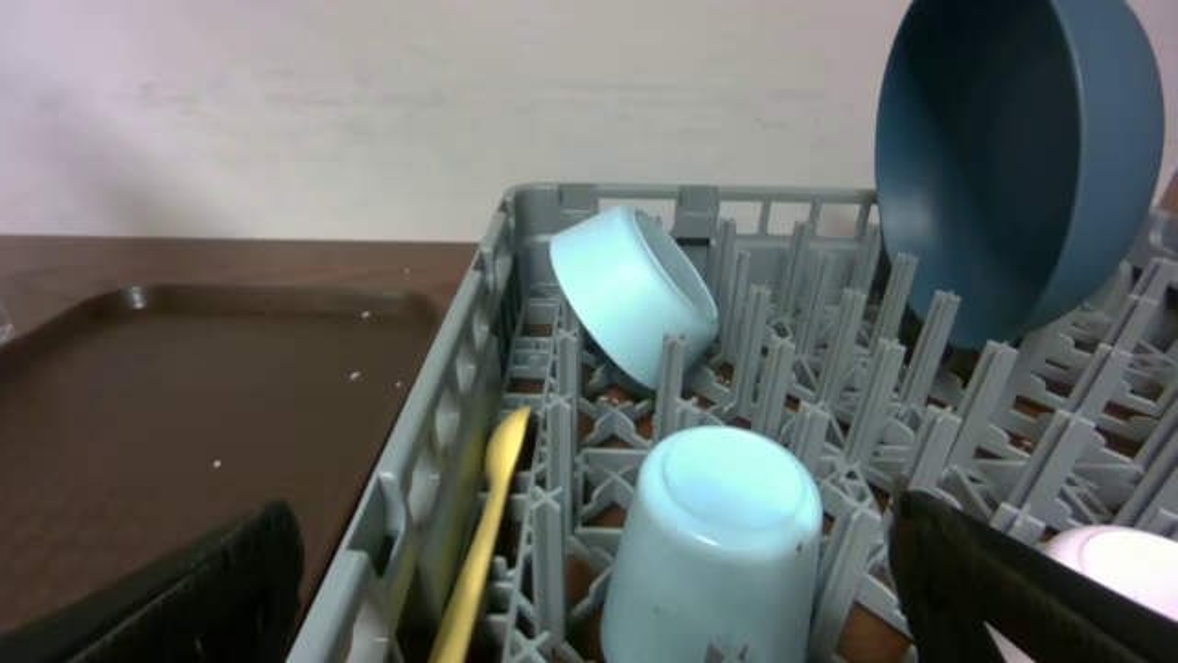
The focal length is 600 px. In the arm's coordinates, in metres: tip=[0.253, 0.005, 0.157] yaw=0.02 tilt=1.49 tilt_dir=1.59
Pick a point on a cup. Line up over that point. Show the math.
Cup: pixel (709, 597)
Spot straight below the gripper: below the image
Offset right in the image ≈ 0.035 m
Offset up in the image ≈ 0.046 m
Image right, in the arm's axes = (cos(yaw), sin(yaw)) = (cos(0.02), sin(0.02)) = (1.000, 0.020)
Image up, in the arm's axes = (-sin(yaw), cos(yaw)) = (-0.020, 1.000)
Move = offset right × image right + offset up × image up = 0.035 × (1.000, 0.020) + 0.046 × (-0.020, 1.000) = (0.034, 0.047) m
Goal = tip + move = (0.253, 0.005) + (0.034, 0.047) = (0.287, 0.052) m
Distance to move = √(0.034² + 0.047²) = 0.058 m
Lined up before the move (within 0.02 m)? 0.058 ≥ 0.02, so no
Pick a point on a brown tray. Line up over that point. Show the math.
Brown tray: pixel (203, 398)
Spot straight below the gripper: below the image
Offset right in the image ≈ -0.250 m
Offset up in the image ≈ 0.247 m
Image right, in the arm's axes = (cos(yaw), sin(yaw)) = (cos(0.02), sin(0.02)) = (1.000, 0.020)
Image up, in the arm's axes = (-sin(yaw), cos(yaw)) = (-0.020, 1.000)
Move = offset right × image right + offset up × image up = -0.250 × (1.000, 0.020) + 0.247 × (-0.020, 1.000) = (-0.255, 0.242) m
Goal = tip + move = (0.253, 0.005) + (-0.255, 0.242) = (-0.002, 0.247) m
Distance to move = √((-0.255)² + 0.242²) = 0.352 m
Lined up before the move (within 0.02 m)? 0.352 ≥ 0.02, so no
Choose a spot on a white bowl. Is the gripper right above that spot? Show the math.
White bowl: pixel (628, 277)
Spot straight below the gripper: below the image
Offset right in the image ≈ 0.023 m
Offset up in the image ≈ 0.226 m
Image right, in the arm's axes = (cos(yaw), sin(yaw)) = (cos(0.02), sin(0.02)) = (1.000, 0.020)
Image up, in the arm's axes = (-sin(yaw), cos(yaw)) = (-0.020, 1.000)
Move = offset right × image right + offset up × image up = 0.023 × (1.000, 0.020) + 0.226 × (-0.020, 1.000) = (0.018, 0.226) m
Goal = tip + move = (0.253, 0.005) + (0.018, 0.226) = (0.271, 0.231) m
Distance to move = √(0.018² + 0.226²) = 0.227 m
Lined up (within 0.02 m)? 0.227 ≥ 0.02, so no
